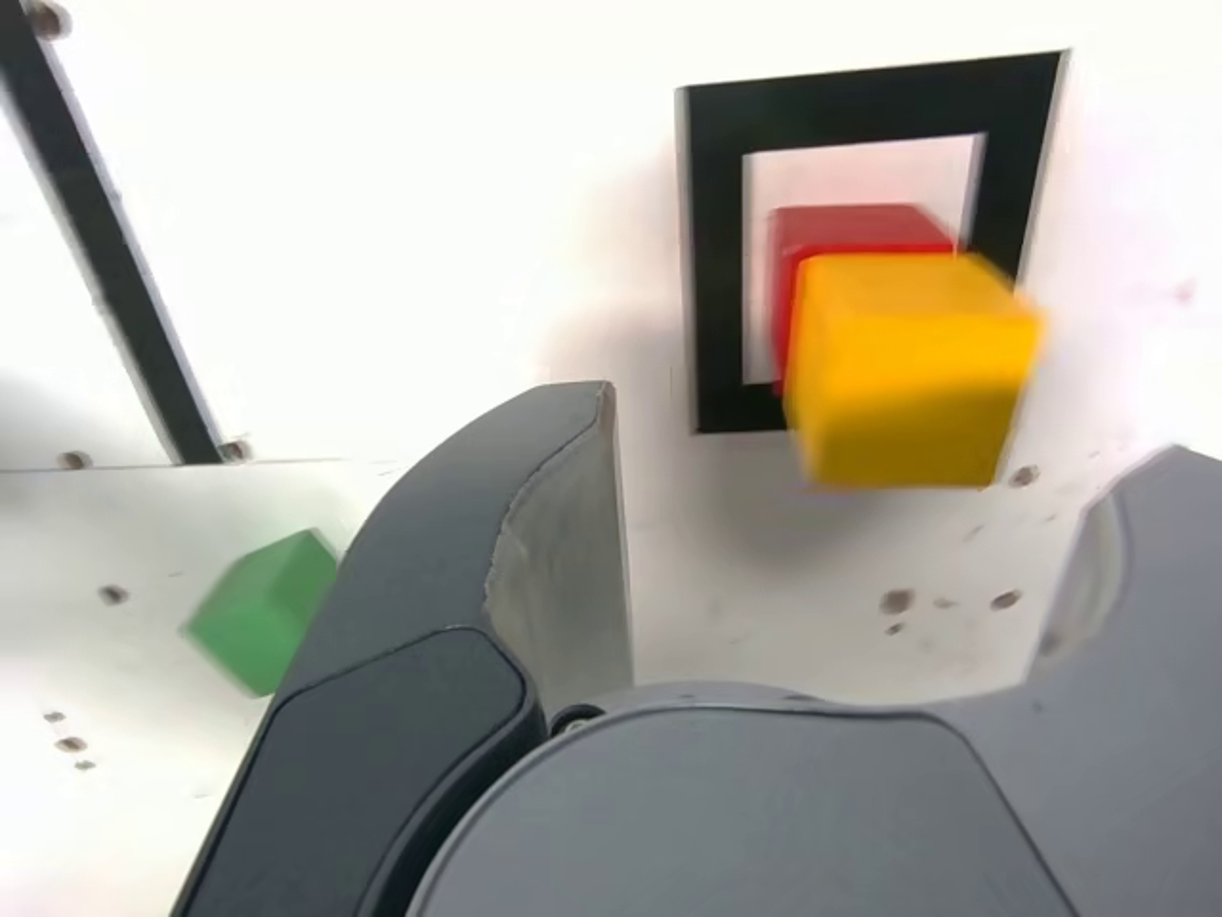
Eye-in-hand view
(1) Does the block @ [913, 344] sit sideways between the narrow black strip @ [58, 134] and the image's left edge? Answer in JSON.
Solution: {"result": "no"}
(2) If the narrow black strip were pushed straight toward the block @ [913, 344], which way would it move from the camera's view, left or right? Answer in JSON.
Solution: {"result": "right"}
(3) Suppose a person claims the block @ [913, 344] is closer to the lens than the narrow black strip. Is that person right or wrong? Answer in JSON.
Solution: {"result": "right"}
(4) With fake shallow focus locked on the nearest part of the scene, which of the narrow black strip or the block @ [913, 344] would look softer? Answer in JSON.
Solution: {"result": "the narrow black strip"}
